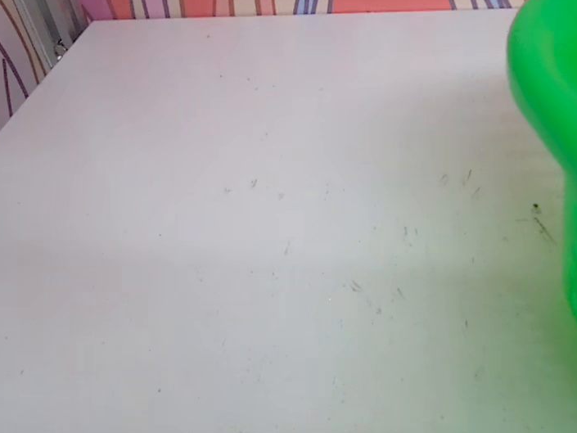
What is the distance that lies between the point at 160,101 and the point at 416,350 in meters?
0.233

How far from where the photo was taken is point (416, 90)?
327mm

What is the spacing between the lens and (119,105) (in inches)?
14.28

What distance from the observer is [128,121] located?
346mm

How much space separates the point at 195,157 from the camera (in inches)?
12.17

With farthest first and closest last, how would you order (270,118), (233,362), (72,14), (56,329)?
1. (72,14)
2. (270,118)
3. (56,329)
4. (233,362)

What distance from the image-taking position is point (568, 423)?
171 millimetres

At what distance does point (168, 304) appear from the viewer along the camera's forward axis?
0.233 metres

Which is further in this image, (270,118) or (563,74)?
(270,118)

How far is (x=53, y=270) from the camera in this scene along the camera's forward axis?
0.848 feet

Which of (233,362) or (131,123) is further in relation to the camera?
(131,123)

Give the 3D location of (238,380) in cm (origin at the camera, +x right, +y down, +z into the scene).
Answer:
(-1.8, 5.8, 20.0)

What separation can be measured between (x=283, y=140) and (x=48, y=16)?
0.887 feet

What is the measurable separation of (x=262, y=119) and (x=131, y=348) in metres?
0.156

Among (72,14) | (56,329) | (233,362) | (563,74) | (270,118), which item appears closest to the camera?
(563,74)

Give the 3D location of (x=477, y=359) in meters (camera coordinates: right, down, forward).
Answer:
(0.069, 0.049, 0.192)

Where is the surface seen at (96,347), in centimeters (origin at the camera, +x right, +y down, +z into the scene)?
(-7.7, 5.0, 22.2)

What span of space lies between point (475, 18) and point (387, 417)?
0.293m

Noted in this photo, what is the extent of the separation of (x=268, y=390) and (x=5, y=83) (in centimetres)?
34.7

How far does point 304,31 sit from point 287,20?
0.083 feet

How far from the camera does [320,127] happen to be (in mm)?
314

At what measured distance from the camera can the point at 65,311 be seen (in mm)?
239

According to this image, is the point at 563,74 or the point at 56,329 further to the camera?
the point at 56,329
